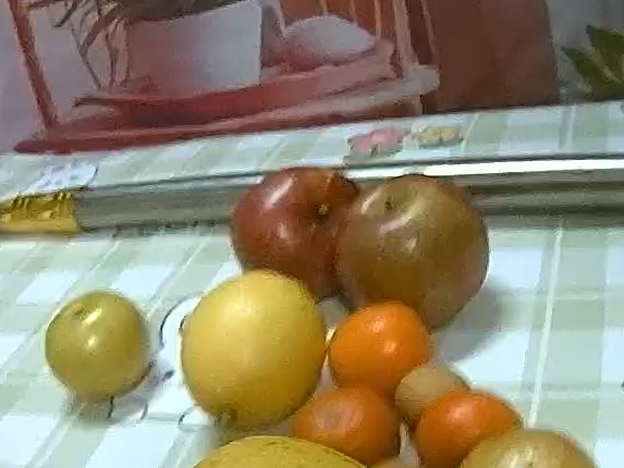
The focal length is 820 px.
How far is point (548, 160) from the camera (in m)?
0.38
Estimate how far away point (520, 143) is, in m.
0.47
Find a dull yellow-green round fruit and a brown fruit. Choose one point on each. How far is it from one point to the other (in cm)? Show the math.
Dull yellow-green round fruit: at (256, 334), depth ≈ 29.6 cm
Brown fruit: at (414, 241), depth ≈ 31.5 cm
Gap across the image ≈ 7.0 cm
Depth gap = 31.5 - 29.6 = 1.9 cm
Total distance = √(gap across the image² + depth gap²) = √(7.0² + 1.9²) = 7.3 cm
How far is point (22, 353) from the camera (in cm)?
41.1
